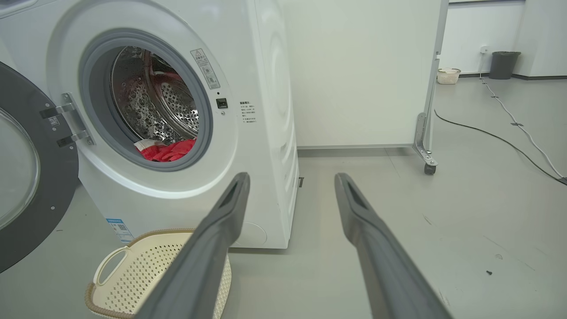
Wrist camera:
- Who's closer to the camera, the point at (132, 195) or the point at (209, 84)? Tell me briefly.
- The point at (209, 84), it seems.
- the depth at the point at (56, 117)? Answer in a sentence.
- The depth is 0.511 metres.
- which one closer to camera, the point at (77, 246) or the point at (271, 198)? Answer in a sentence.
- Pretty sure it's the point at (271, 198).
